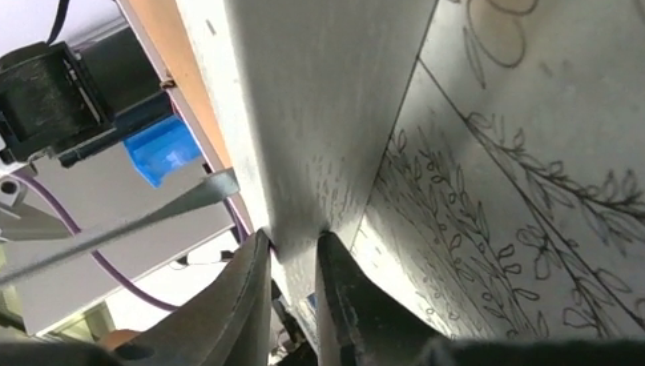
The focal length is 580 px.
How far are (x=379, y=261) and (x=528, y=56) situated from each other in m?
0.113

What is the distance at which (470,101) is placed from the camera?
7.3 cm

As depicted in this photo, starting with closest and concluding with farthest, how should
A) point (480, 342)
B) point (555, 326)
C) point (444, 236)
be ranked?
point (480, 342) → point (555, 326) → point (444, 236)

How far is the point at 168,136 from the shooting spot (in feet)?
3.233

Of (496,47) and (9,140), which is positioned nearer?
(496,47)

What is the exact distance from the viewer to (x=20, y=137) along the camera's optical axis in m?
0.433

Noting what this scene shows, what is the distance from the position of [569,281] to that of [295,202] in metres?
0.047

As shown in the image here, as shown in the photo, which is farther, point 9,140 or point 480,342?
point 9,140

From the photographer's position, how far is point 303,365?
3.401 feet

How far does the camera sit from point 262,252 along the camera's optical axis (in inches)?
4.92

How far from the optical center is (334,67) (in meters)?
0.067

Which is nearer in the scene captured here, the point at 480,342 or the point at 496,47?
the point at 480,342

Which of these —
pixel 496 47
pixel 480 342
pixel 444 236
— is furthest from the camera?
pixel 444 236

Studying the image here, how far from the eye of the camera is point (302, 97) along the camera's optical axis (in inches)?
2.74

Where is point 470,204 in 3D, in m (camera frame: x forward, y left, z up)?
(0.089, -0.022, -0.003)

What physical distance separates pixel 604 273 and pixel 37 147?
0.452 metres

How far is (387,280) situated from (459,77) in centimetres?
10.6

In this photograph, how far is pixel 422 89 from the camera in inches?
3.26

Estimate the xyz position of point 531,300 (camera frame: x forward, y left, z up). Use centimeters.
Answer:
(8.6, -3.0, -1.7)

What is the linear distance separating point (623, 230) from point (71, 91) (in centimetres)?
46.1

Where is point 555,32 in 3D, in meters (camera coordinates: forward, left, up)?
(0.052, -0.021, 0.014)

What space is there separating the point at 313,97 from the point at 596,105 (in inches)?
1.26

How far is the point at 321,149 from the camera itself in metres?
0.088
